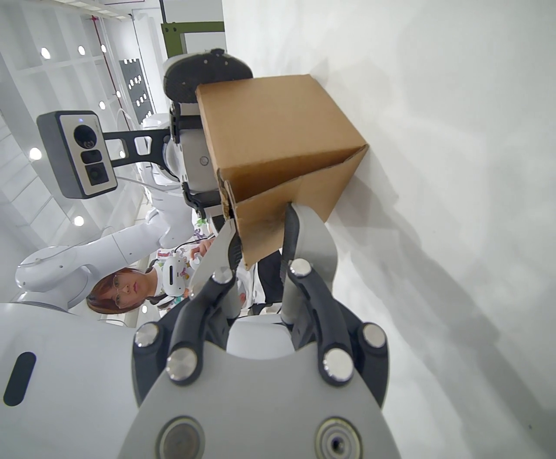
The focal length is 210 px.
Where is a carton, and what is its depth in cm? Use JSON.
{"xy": [278, 143], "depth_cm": 10.4}
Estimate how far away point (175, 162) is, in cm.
21.1
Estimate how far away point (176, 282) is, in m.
0.804
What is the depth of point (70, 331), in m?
0.305
